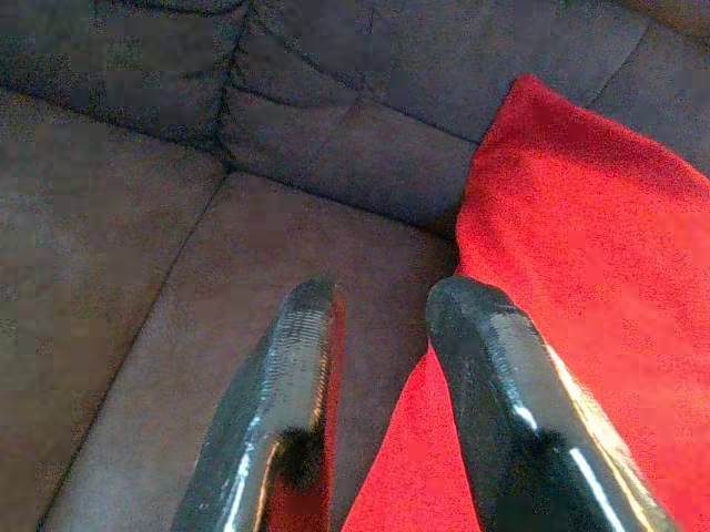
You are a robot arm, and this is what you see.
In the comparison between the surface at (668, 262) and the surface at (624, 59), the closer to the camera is the surface at (668, 262).
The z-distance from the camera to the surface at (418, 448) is 291 millimetres.
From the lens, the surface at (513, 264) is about 381 millimetres away.
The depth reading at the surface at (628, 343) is 338 millimetres.
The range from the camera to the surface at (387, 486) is 289 millimetres.
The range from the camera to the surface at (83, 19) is 423 millimetres.
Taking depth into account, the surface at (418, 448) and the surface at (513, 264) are 175 millimetres apart.
